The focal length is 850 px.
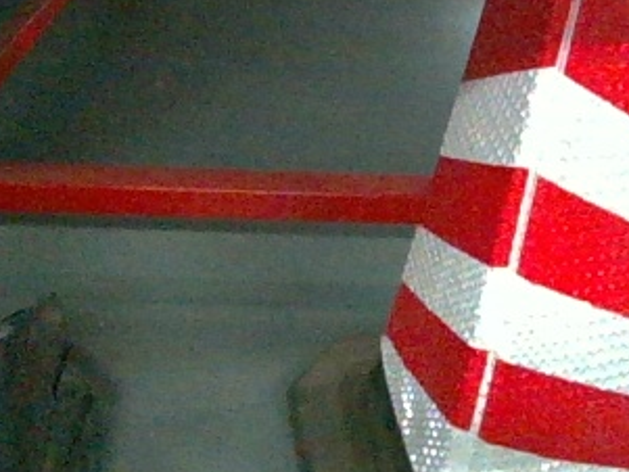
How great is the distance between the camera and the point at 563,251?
1.695 ft

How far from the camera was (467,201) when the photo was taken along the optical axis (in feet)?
1.88

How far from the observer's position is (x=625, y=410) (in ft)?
1.93

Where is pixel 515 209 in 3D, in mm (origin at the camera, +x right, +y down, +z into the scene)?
(121, -16, 508)

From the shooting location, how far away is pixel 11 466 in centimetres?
9.1

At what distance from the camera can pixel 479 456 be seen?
23.21 inches

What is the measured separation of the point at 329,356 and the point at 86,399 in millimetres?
233

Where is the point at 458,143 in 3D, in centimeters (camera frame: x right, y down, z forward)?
(10.0, -6.5, 58.3)

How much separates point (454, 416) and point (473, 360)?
4.9cm

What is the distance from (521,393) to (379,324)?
1.199 ft

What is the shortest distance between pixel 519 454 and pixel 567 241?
0.17 meters

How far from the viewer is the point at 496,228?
52.6 cm

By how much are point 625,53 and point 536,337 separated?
191 millimetres

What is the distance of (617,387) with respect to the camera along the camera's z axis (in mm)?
578

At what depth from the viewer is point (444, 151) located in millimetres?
611

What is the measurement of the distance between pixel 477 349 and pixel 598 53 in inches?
8.29

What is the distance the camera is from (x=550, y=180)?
1.612 ft

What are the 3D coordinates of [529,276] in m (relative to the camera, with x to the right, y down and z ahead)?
(0.133, 0.025, 0.523)
